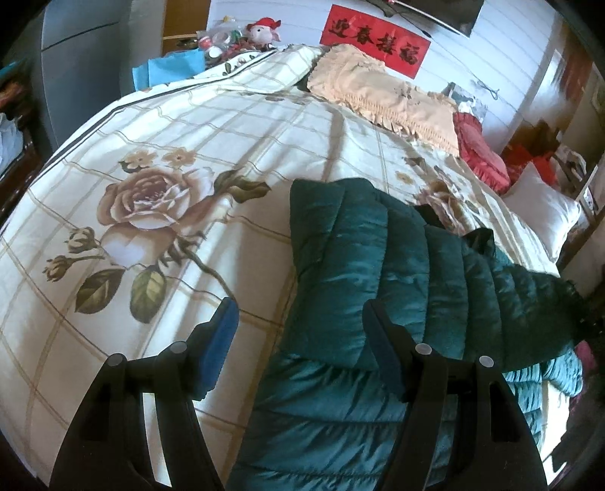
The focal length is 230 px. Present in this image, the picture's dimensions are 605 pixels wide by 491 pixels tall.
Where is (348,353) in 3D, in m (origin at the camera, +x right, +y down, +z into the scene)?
(0.036, 0.080, 0.159)

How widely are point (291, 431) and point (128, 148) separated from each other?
44.6 cm

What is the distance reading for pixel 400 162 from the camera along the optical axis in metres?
0.443

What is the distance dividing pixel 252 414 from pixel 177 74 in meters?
0.957

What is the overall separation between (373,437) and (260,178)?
314 millimetres

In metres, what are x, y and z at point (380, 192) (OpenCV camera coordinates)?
(0.106, -0.072, 0.285)

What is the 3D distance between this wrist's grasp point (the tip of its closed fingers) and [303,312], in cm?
3.9

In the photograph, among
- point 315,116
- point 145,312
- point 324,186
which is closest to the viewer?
point 145,312

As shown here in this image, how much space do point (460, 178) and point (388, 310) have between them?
56.2cm

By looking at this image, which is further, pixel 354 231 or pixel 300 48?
pixel 300 48

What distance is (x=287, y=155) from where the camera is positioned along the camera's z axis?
35.2 cm

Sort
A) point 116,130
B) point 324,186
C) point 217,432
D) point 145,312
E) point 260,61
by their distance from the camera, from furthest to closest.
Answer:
1. point 260,61
2. point 116,130
3. point 324,186
4. point 145,312
5. point 217,432

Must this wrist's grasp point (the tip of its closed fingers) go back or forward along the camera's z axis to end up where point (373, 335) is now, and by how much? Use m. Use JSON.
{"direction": "back", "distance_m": 0.037}

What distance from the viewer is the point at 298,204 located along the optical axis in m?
0.216

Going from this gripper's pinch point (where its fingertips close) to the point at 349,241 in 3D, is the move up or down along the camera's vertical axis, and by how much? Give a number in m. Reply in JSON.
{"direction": "up", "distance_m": 0.040}

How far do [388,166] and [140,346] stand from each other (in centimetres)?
47.7

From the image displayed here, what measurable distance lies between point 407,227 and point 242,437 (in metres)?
0.244

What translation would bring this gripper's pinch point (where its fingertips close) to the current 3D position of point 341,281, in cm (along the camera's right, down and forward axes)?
(3.3, -0.8, 4.7)

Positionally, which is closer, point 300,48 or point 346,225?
point 346,225

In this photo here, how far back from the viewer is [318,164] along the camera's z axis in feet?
1.171

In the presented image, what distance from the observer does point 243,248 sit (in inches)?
9.22

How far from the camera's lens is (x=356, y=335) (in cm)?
16.3

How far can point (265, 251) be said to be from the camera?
239mm

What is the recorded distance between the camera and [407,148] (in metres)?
0.482

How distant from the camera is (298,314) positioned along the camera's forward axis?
0.167 m

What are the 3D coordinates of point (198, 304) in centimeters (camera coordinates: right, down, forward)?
(-8.9, 5.1, 18.8)

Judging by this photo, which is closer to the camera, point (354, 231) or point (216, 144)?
point (354, 231)
